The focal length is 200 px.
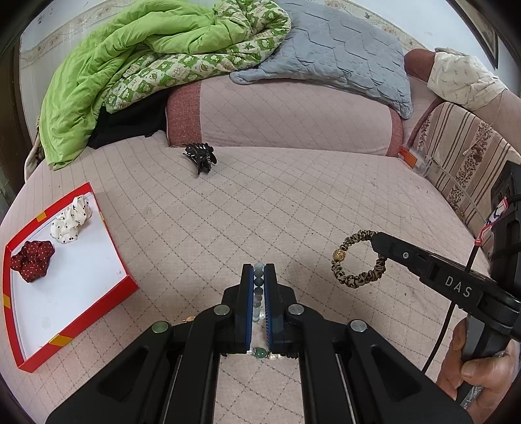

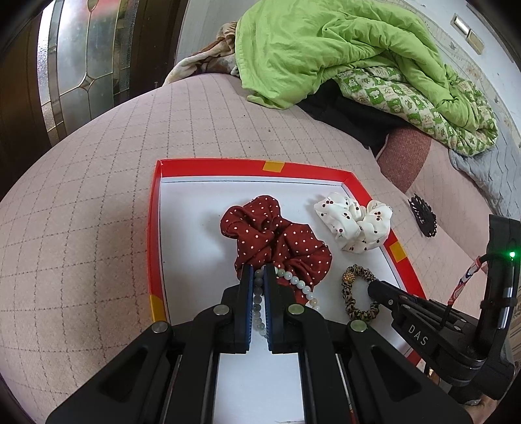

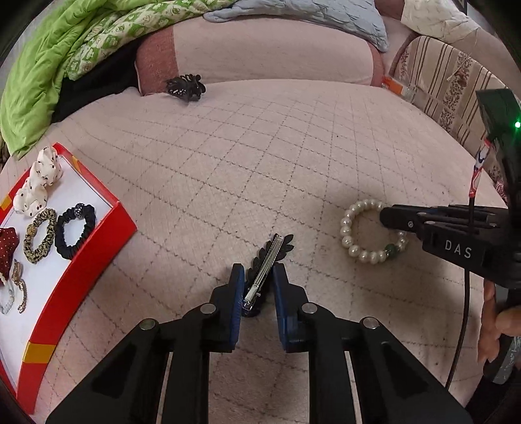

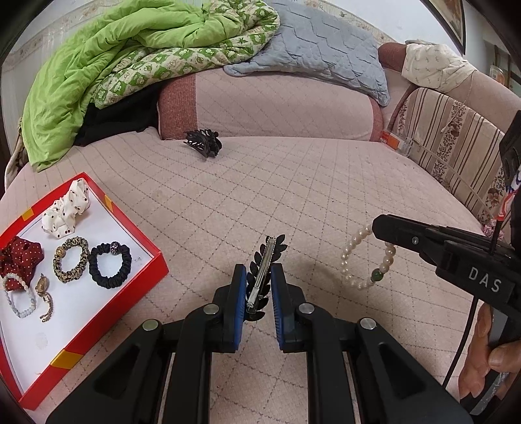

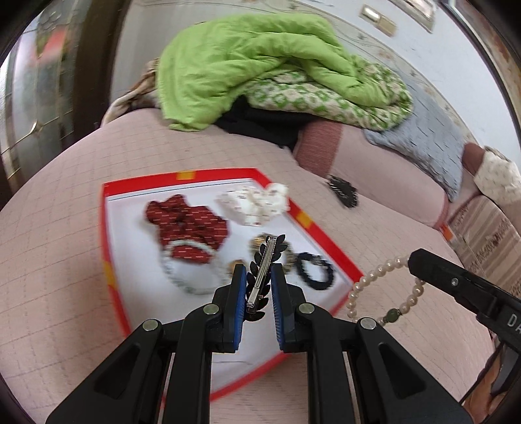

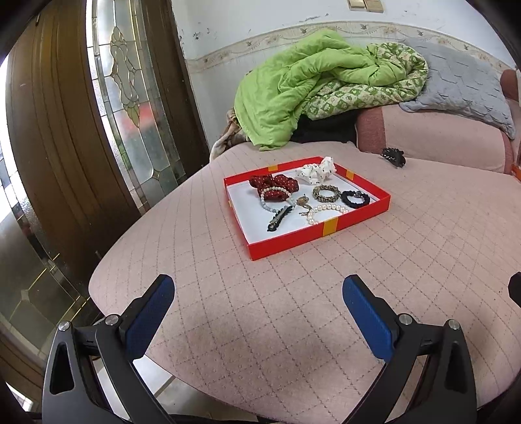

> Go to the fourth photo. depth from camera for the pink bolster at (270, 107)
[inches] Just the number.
19.2
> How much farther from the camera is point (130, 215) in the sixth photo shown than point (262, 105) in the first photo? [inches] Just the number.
11.6
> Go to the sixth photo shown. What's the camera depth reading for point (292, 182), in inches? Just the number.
15.2
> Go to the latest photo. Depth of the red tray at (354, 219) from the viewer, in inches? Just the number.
11.6
